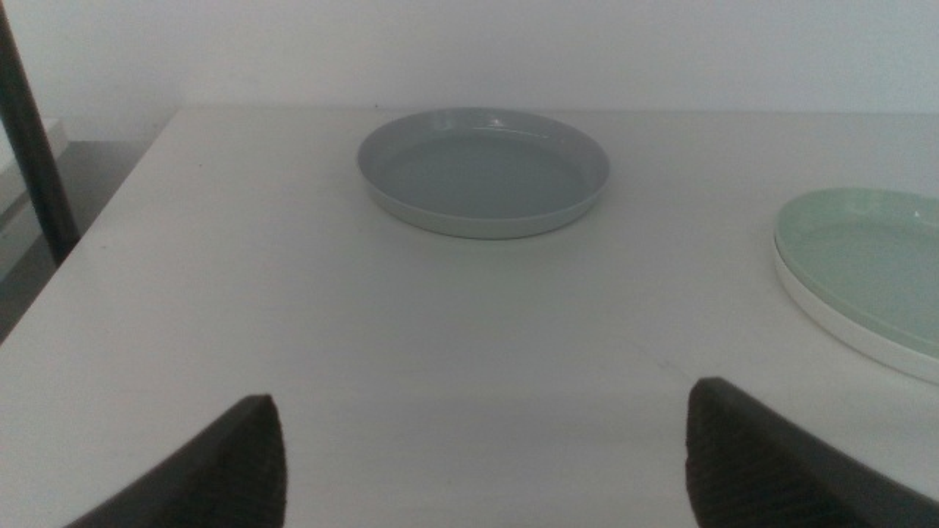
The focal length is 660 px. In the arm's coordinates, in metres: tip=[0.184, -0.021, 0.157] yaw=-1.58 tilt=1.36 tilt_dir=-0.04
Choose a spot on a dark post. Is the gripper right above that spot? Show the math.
Dark post: pixel (31, 132)
Going straight down, the gripper lands: below the image
Gap right in the image ≈ -0.249 m
Gap up in the image ≈ 0.284 m
Image right, in the arm's axes = (cos(yaw), sin(yaw)) = (cos(-1.58), sin(-1.58)) = (-0.009, -1.000)
Image up, in the arm's axes = (-sin(yaw), cos(yaw)) = (1.000, -0.009)
Move = gap right · image right + gap up · image up = -0.249 · (-0.009, -1.000) + 0.284 · (1.000, -0.009) = (0.286, 0.246) m
New position = tip + move = (0.184, -0.021) + (0.286, 0.246) = (0.470, 0.225) m
Distance to move = √(0.286² + 0.246²) = 0.377 m
Lined up (within 0.02 m)? 0.377 ≥ 0.02, so no
